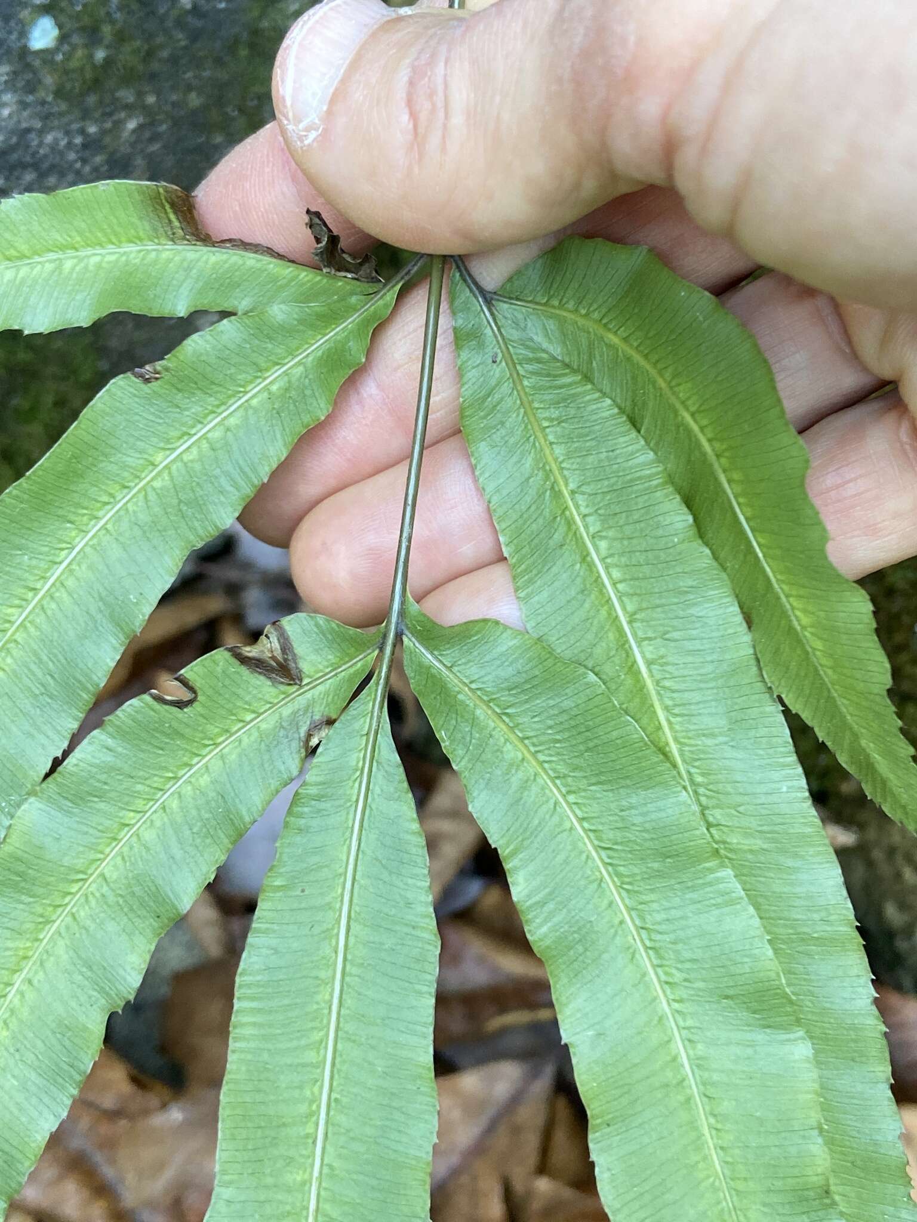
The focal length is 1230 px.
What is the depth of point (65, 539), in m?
0.13
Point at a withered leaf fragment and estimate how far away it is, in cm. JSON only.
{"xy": [270, 656], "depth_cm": 13.4}
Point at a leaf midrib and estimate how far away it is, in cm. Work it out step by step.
Pixel: (593, 556)
Edges: (479, 303), (699, 812)
Span in pixels = sqrt((699 - 479)^2 + (812 - 303)^2) = 555 px
Actual span: about 5.9 cm
Depth = focal length * actual span / span in pixels = 1230 * 5.9 / 555 = 13.1 cm
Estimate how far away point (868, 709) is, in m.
0.13
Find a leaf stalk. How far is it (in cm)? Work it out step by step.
Pixel: (412, 474)
Edges: (383, 691), (438, 255)
Span in pixels = sqrt((438 - 383)^2 + (691 - 255)^2) = 439 px
Actual span: about 5.0 cm
Depth = focal length * actual span / span in pixels = 1230 * 5.0 / 439 = 14.0 cm
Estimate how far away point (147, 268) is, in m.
0.14
